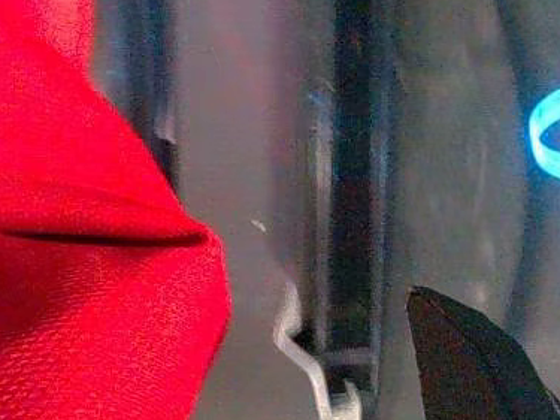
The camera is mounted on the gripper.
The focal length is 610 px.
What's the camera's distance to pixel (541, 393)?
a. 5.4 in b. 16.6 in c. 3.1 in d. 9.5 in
c.
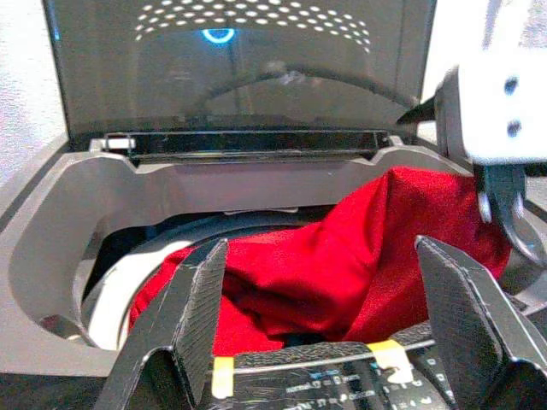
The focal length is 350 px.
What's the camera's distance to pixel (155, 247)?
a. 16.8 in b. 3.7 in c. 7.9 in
a.
